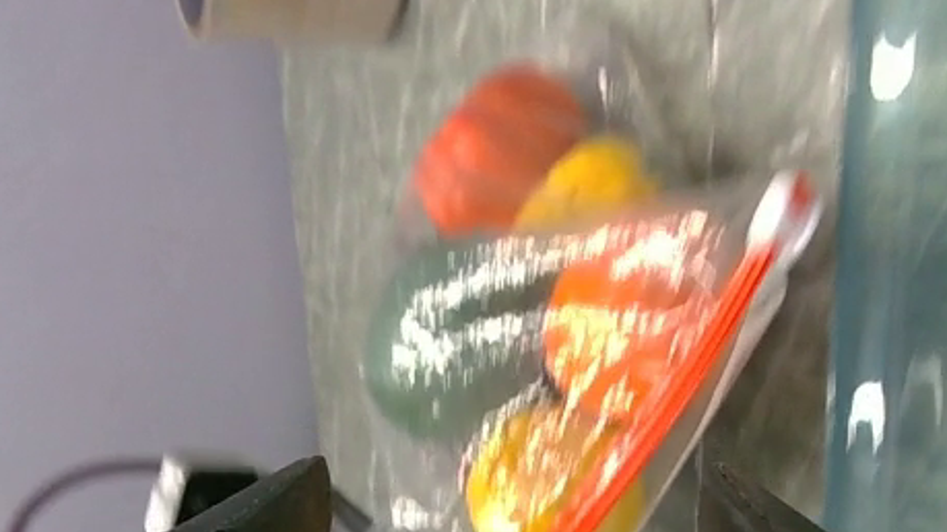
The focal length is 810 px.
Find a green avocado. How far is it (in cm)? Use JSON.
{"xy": [461, 312], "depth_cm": 27.0}
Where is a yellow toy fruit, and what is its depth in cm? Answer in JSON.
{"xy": [601, 176], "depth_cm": 28.8}
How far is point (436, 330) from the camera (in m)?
0.28
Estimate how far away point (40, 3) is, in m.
0.62
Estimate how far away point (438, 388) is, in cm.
28.1
